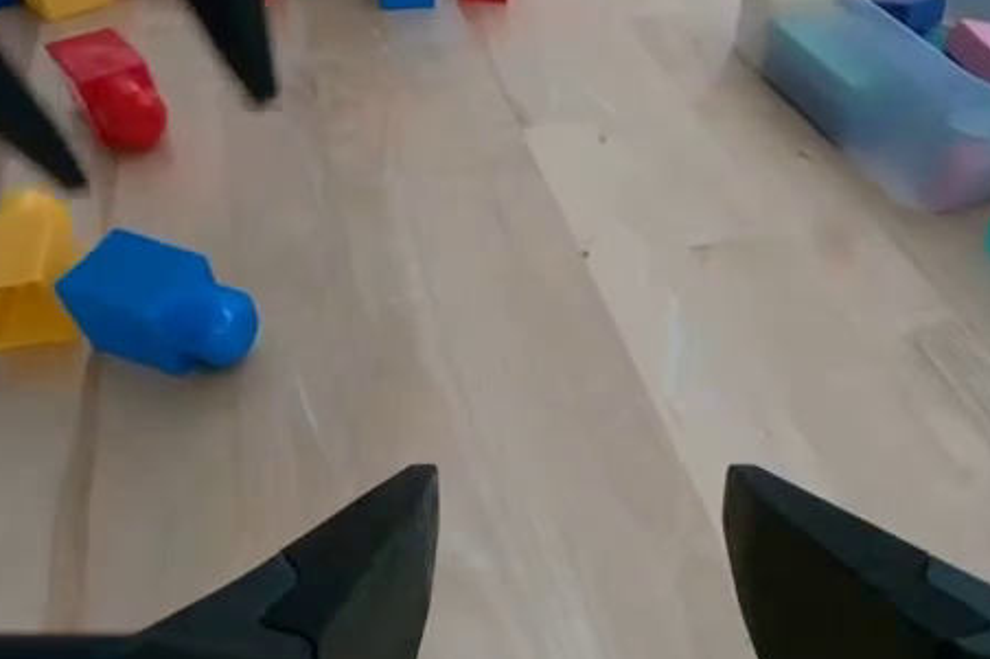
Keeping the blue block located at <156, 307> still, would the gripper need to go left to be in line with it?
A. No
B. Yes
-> B.
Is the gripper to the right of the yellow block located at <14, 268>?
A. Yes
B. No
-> A.
